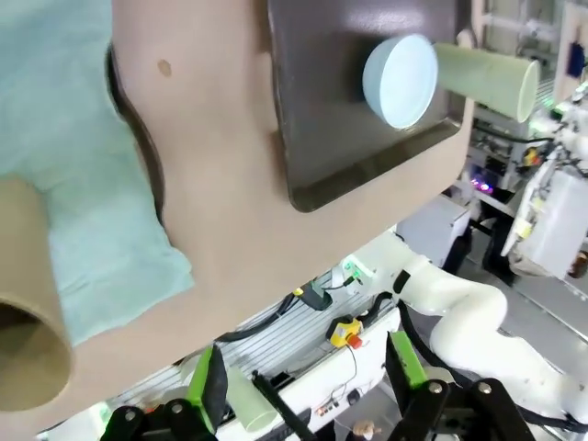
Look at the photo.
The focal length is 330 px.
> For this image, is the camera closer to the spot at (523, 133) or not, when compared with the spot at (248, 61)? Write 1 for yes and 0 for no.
0
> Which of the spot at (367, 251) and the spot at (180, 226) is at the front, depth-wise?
spot at (180, 226)
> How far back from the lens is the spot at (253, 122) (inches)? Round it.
12
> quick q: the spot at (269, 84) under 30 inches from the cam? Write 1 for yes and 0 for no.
1
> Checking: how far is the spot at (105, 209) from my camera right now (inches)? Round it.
10
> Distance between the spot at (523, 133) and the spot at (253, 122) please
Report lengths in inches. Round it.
87
